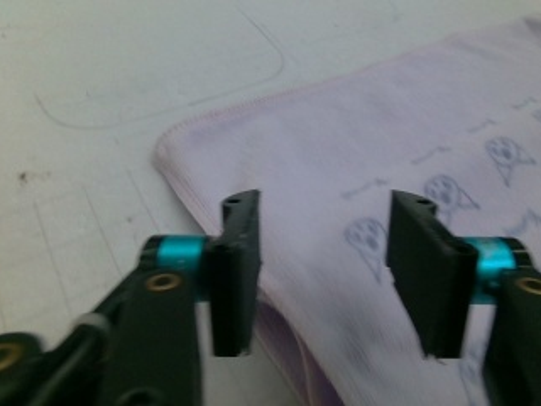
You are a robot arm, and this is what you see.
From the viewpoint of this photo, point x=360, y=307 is 0.134 m away.
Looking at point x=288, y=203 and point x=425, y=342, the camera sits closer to point x=425, y=342.
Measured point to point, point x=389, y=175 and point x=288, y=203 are 0.059 m apart.
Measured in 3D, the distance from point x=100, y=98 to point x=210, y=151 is 0.068 m.
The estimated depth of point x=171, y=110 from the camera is 0.199 m.
